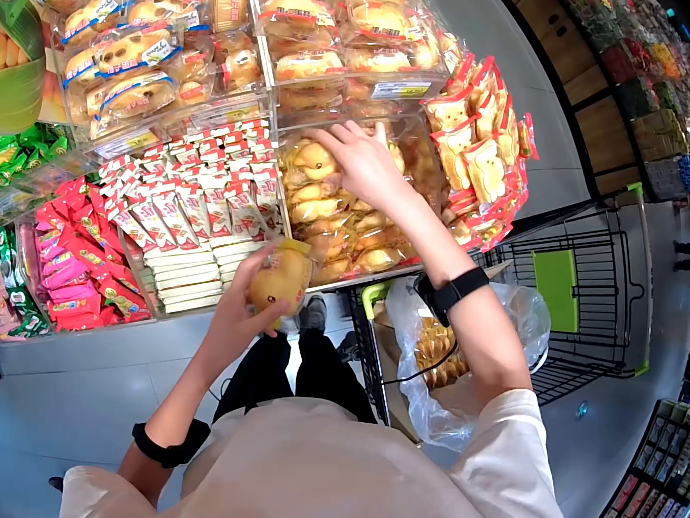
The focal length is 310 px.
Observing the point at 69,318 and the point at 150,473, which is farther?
the point at 69,318

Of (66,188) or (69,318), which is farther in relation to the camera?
(69,318)

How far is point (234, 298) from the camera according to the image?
310 mm

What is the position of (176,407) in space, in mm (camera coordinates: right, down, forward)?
(-177, 162, 273)

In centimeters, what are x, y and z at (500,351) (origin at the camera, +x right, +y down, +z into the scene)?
(15.7, 8.6, 26.9)

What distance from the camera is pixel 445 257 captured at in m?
0.315

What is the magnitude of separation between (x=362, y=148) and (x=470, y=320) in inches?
8.54

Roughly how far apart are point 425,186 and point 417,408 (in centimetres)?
41.2

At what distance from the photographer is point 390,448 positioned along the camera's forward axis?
0.271 m

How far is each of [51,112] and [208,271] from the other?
0.332m

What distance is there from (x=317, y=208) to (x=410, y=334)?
0.284 m

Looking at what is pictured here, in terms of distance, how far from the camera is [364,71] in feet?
1.038

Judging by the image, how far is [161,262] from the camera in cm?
42.1

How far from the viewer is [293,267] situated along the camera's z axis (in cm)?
34.7

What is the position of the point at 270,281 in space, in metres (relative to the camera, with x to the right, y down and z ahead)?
(-0.083, 0.025, 0.341)

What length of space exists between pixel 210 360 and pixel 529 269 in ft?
3.593

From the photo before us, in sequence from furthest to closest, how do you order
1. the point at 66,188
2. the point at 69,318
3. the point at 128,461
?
1. the point at 69,318
2. the point at 66,188
3. the point at 128,461

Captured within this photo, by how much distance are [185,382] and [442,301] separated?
287 mm

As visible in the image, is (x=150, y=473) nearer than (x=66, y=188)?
Yes

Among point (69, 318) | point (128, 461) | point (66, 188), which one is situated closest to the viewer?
point (128, 461)

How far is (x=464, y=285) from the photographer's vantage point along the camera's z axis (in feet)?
0.977

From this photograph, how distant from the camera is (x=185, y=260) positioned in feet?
1.401

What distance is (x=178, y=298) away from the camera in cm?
44.9
